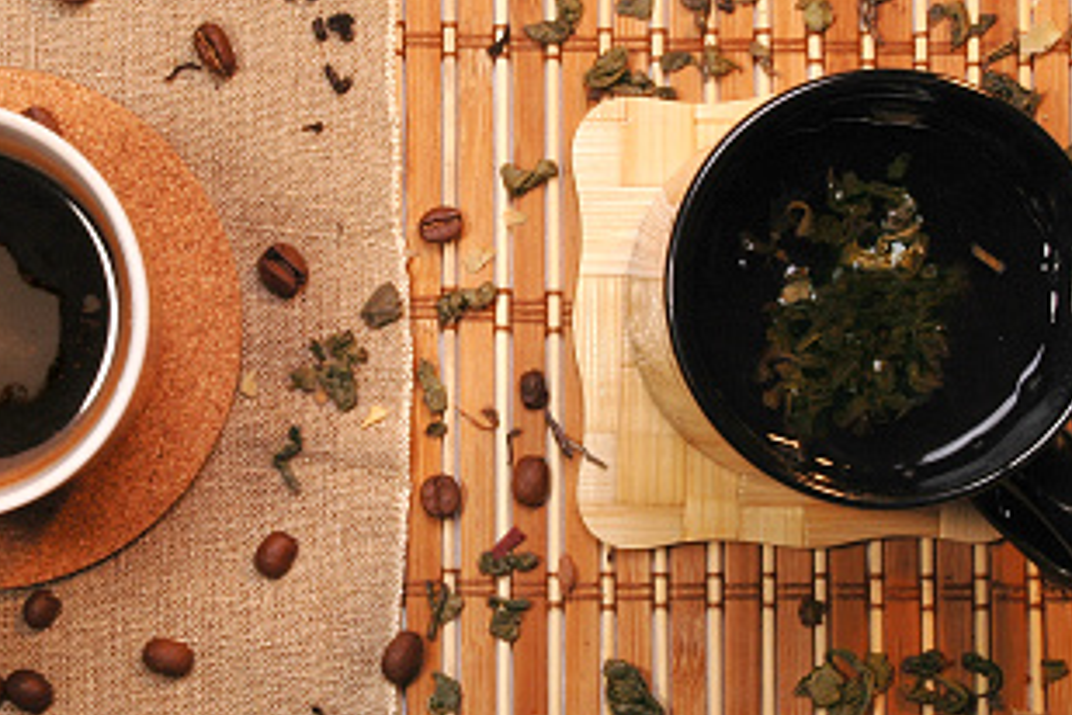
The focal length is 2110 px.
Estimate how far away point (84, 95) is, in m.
0.448
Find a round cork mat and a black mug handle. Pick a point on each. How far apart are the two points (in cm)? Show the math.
Round cork mat: pixel (157, 407), depth ≈ 44.3 cm
Black mug handle: pixel (1070, 518), depth ≈ 39.6 cm
Gap across the image ≈ 17.7 cm
Depth gap = 44.3 - 39.6 = 4.7 cm
Straight-line distance = √(gap across the image² + depth gap²) = √(17.7² + 4.7²) = 18.3 cm
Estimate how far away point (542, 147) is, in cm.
46.4
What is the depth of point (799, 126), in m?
0.403
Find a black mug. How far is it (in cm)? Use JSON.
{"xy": [987, 327], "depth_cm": 40.8}
